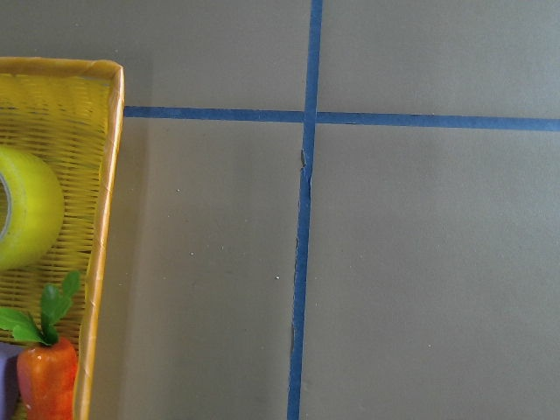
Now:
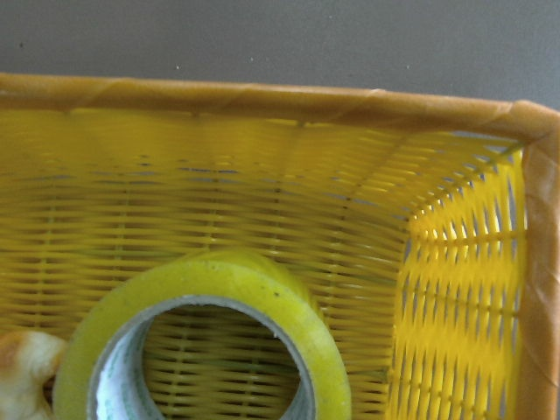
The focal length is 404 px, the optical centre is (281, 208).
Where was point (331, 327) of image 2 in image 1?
[64, 191]
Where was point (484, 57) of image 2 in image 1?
[160, 44]
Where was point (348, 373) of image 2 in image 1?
[72, 216]
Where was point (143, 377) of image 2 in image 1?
out of view
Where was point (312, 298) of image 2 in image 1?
[52, 176]
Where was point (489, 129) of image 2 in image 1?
[89, 74]
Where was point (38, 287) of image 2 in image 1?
out of view
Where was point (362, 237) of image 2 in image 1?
[84, 143]
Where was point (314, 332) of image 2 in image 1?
[13, 171]
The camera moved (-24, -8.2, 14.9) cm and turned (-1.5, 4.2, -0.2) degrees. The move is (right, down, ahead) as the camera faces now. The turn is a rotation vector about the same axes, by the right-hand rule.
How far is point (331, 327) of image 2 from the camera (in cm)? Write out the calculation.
Same point in image 1: (64, 191)
Lens distortion: small
Corrected for the turn = (64, 191) rotated by (1.5, -4.2, 0.2) degrees = (24, 179)
Parallax in x = 24 - 331 = -307 px
Pixels from centre = 24 - 281 = -257 px
Depth = (focal length * move right - pixels from centre * move ahead) / parallax = (404 * (-24) - (-257) * 14.9) / (-307) = (-9696 - (-3829.3)) / (-307) = -5866.7 / (-307) = 19.1 cm
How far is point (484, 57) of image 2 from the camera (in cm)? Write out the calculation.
Same point in image 1: (160, 44)
Lens distortion: small
Corrected for the turn = (160, 44) rotated by (1.5, -4.2, 0.2) degrees = (126, 27)
Parallax in x = 126 - 484 = -358 px
Pixels from centre = 126 - 281 = -155 px
Depth = (focal length * move right - pixels from centre * move ahead) / parallax = (404 * (-24) - (-155) * 14.9) / (-358) = (-9696 - (-2309.5)) / (-358) = -7386.5 / (-358) = 20.6 cm
